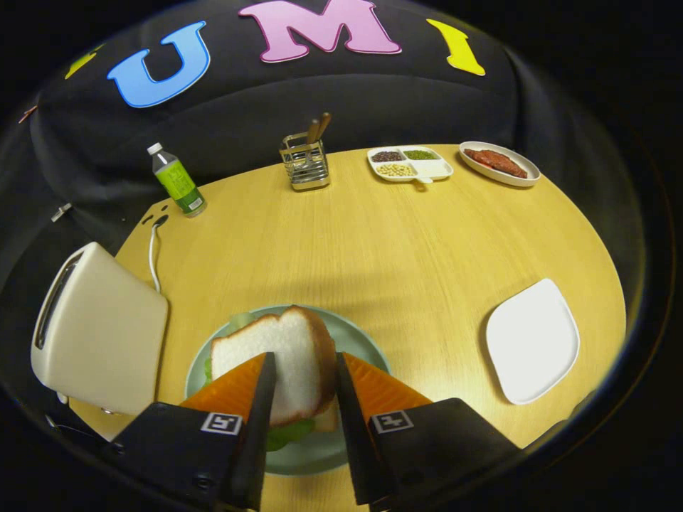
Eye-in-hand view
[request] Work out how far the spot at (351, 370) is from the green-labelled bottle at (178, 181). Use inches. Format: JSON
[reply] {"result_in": 20.7}
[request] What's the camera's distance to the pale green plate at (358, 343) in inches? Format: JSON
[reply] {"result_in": 7.9}
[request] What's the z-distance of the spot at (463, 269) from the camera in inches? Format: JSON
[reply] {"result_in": 10.3}
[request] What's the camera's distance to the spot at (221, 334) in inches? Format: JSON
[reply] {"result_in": 8.1}
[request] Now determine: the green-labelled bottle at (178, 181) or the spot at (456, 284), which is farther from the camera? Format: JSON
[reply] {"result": "green-labelled bottle at (178, 181)"}
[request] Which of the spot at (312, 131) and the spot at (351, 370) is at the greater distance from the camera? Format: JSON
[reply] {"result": "spot at (312, 131)"}
